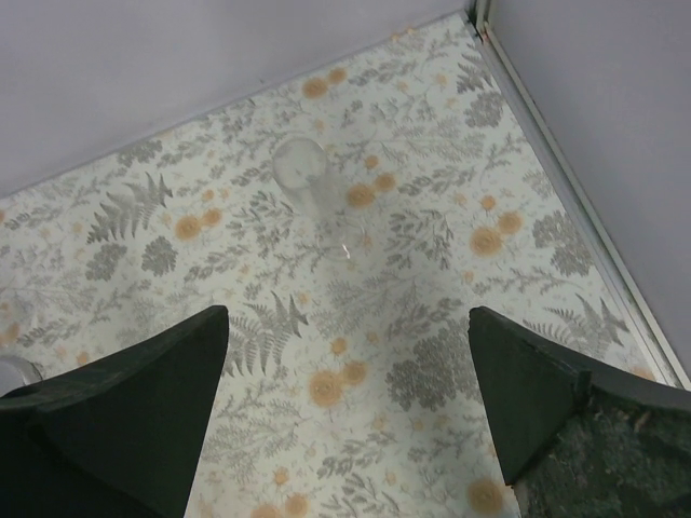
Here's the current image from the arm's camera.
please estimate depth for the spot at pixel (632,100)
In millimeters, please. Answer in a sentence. The depth of the spot at pixel (632,100) is 433 millimeters.
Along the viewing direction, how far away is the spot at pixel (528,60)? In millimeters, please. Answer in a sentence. In this image, the depth of the spot at pixel (528,60) is roughly 595 millimeters.
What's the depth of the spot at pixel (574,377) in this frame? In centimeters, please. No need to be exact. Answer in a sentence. The camera is separated from the spot at pixel (574,377) by 8 centimeters.
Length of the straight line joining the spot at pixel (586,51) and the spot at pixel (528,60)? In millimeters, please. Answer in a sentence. A straight line from the spot at pixel (586,51) to the spot at pixel (528,60) would be 133 millimeters long.
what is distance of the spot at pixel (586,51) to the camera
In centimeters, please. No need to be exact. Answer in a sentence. From the lens, the spot at pixel (586,51) is about 47 centimeters away.
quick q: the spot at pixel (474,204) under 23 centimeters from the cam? No.
